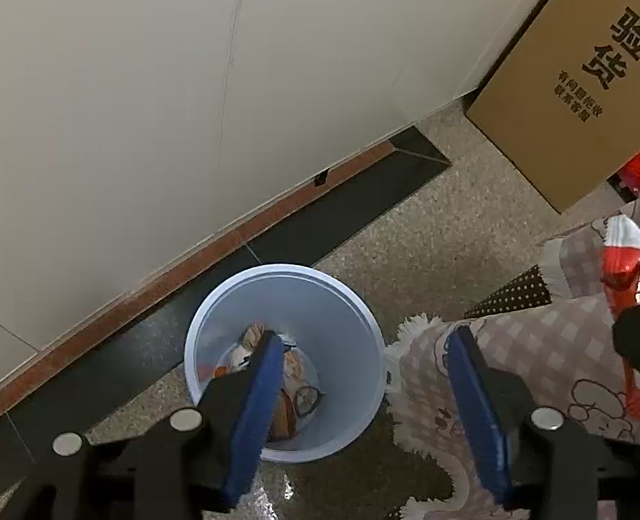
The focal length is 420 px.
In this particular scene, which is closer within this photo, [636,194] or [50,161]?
[50,161]

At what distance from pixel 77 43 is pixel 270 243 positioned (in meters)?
0.62

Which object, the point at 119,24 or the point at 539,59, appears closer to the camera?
the point at 119,24

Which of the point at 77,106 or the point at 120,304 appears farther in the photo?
the point at 120,304

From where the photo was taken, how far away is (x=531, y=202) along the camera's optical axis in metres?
1.09

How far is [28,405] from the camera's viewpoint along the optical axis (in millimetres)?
582

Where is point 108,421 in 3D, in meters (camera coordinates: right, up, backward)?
(-0.374, -0.285, -0.619)

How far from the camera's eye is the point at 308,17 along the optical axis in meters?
0.41

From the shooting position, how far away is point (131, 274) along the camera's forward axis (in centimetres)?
62.0

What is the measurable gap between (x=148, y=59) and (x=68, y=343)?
542mm

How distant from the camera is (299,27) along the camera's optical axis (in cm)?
41.2

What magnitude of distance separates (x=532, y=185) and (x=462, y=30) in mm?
614

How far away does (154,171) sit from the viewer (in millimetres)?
457

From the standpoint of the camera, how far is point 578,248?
0.37m

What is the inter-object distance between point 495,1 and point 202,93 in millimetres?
646

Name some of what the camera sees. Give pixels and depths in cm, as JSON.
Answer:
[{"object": "pale blue bin", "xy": [340, 304], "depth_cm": 55.5}, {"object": "brown cardboard box", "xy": [610, 67], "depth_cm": 75.4}]

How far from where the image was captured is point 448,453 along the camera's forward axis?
473 millimetres

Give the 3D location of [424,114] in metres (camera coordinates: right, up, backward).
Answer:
(0.266, 0.377, -1.002)
